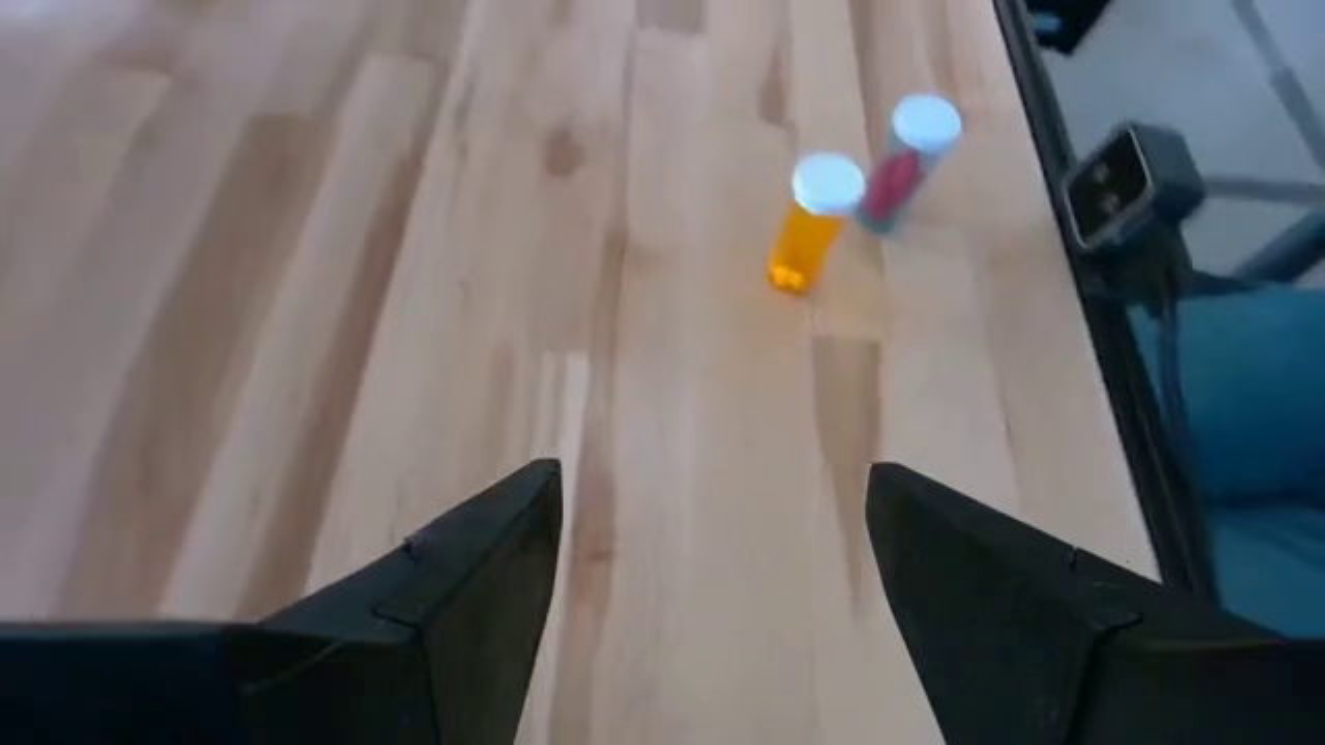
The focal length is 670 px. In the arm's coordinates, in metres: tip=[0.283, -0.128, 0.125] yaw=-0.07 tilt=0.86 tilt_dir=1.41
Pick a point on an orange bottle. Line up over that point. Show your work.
Orange bottle: at (812, 216)
Where the gripper would land: (658, 631)
Error right in the picture: about 0.054 m
Error up in the picture: about 0.144 m
Picture right, in the arm's axes = (cos(yaw), sin(yaw)) = (cos(-0.07), sin(-0.07)) = (0.998, -0.070)
Picture up, in the arm's axes = (-sin(yaw), cos(yaw)) = (0.070, 0.998)
Move = error right * picture right + error up * picture up = 0.054 * (0.998, -0.070) + 0.144 * (0.070, 0.998) = (0.064, 0.140) m
Goal = tip + move = (0.283, -0.128) + (0.064, 0.140) = (0.347, 0.012) m
Distance to move = sqrt(0.064^2 + 0.140^2) = 0.154 m
Lined up before moving (within 0.02 m)? 0.154 >= 0.02, so no
